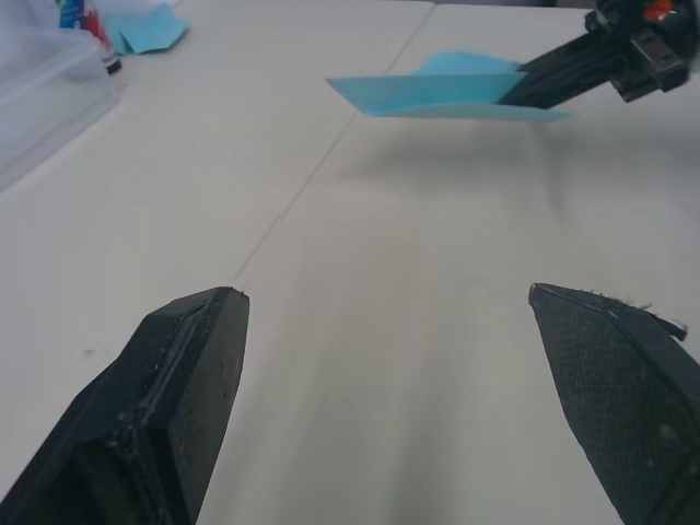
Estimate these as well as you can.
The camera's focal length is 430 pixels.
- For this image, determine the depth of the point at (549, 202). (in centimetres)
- I'd say 29.3 centimetres.
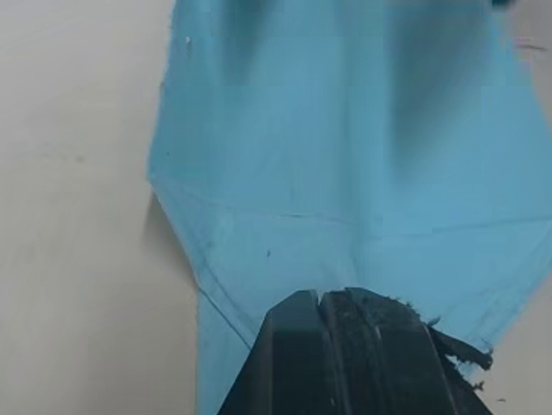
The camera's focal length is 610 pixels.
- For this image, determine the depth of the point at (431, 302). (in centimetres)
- I'd say 10.2 centimetres.
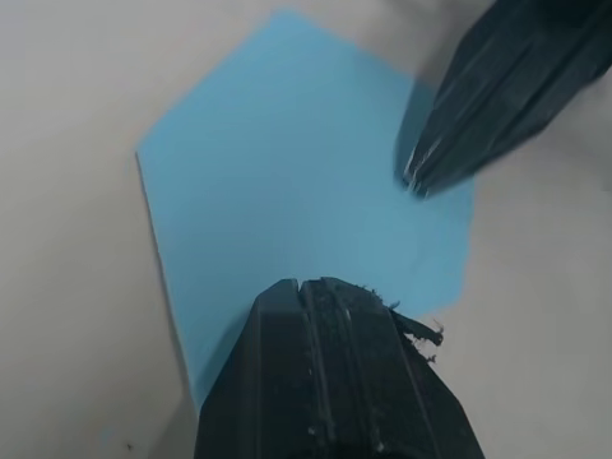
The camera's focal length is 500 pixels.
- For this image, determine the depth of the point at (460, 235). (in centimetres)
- I'd say 12.6 centimetres.
